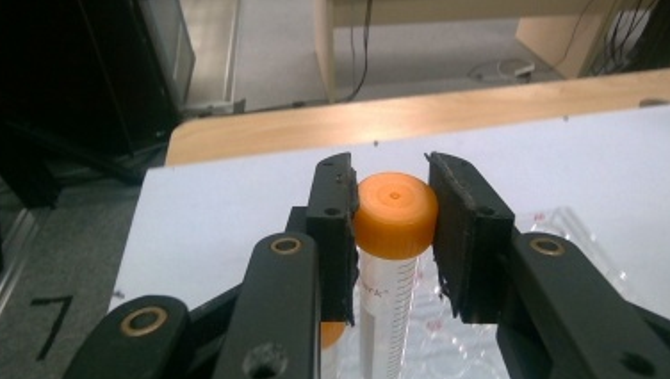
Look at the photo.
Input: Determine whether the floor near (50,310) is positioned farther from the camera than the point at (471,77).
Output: No
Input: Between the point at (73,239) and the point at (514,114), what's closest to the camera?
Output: point at (514,114)
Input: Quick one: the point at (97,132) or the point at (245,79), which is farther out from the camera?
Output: point at (245,79)
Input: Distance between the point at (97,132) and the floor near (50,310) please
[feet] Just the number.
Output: 2
